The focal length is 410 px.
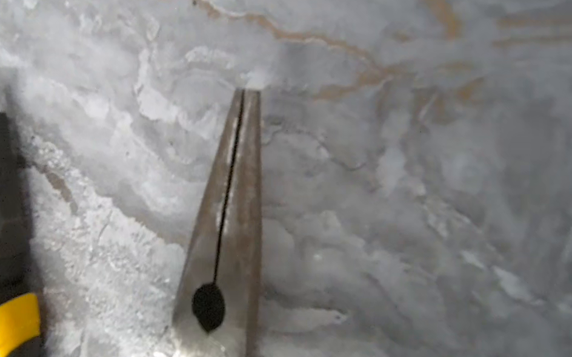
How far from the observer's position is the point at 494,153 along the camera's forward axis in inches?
3.34

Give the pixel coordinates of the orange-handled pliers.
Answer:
(219, 249)

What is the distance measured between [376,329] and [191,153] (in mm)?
57

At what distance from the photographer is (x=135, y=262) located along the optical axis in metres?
0.104

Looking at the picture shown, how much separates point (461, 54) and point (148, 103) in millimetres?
69

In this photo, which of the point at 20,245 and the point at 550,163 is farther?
the point at 20,245

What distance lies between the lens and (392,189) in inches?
3.51

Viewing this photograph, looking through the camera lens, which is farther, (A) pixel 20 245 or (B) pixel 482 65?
(A) pixel 20 245

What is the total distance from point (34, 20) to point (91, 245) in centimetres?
6.0

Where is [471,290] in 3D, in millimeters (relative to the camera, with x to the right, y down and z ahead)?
(36, 21, 88)

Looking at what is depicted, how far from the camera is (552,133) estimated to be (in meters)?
0.083

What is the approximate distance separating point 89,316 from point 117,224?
0.029 m

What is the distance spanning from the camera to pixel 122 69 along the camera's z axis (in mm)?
100

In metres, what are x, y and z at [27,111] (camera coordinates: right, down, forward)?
(-0.075, -0.018, 0.108)

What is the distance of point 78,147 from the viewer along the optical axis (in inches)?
4.14

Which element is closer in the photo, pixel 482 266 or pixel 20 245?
pixel 482 266

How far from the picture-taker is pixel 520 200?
0.085 m

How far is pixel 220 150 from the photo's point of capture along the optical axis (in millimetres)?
89
